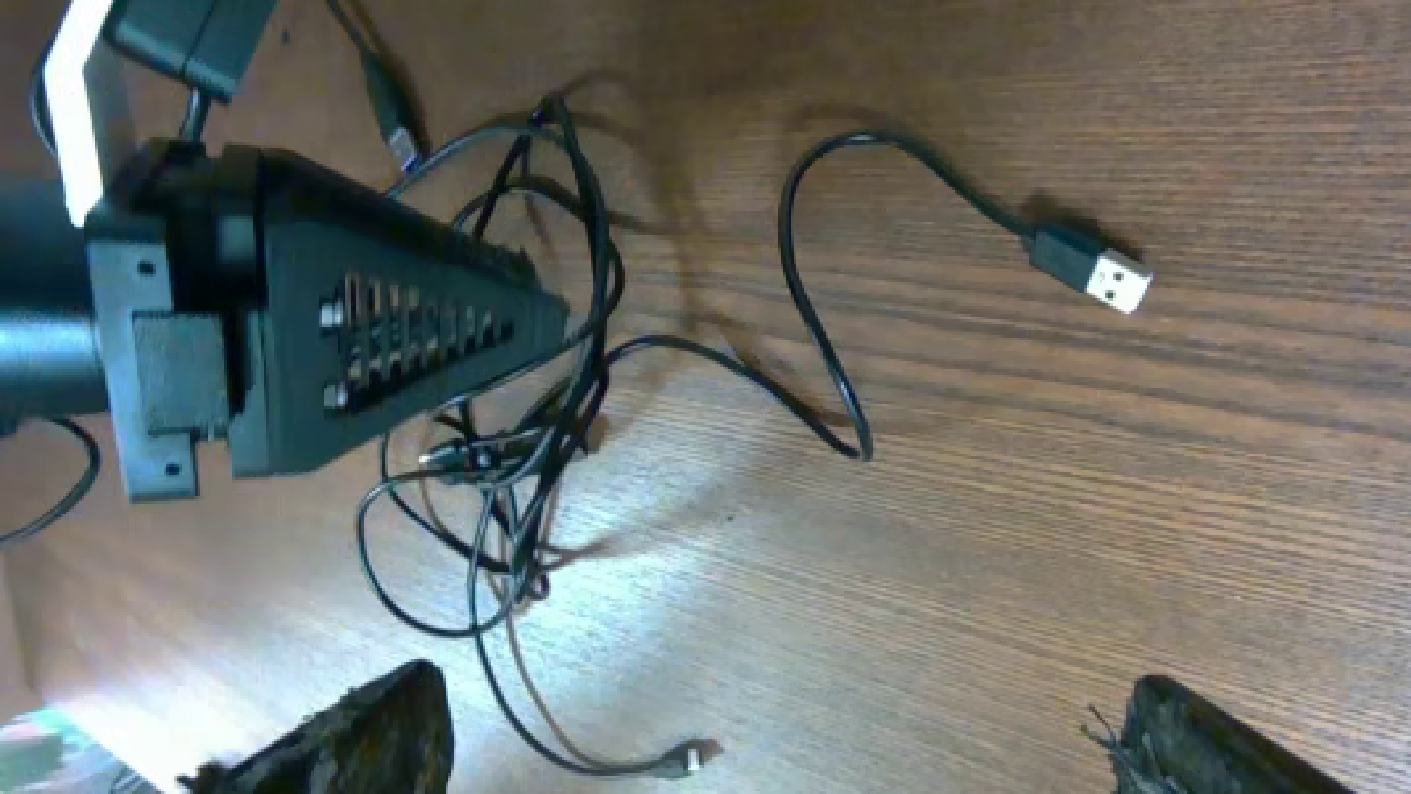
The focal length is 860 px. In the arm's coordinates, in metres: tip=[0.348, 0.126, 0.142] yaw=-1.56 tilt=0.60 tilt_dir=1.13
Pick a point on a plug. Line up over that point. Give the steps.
Plug: pixel (1069, 251)
Where the gripper would land: (1108, 445)
Offset right in the picture: about -0.010 m
Offset up in the picture: about 0.049 m
Picture right, in the arm's axes = (cos(yaw), sin(yaw)) = (cos(-1.56), sin(-1.56)) = (0.011, -1.000)
Picture up, in the arm's axes = (-sin(yaw), cos(yaw)) = (1.000, 0.011)
Move = offset right * picture right + offset up * picture up = -0.010 * (0.011, -1.000) + 0.049 * (1.000, 0.011) = (0.049, 0.011) m
New position = tip + move = (0.348, 0.126) + (0.049, 0.011) = (0.397, 0.137) m
Length of the move = sqrt(0.049^2 + 0.011^2) = 0.050 m
Lined up to begin with (within 0.02 m)? 0.050 >= 0.02, so no
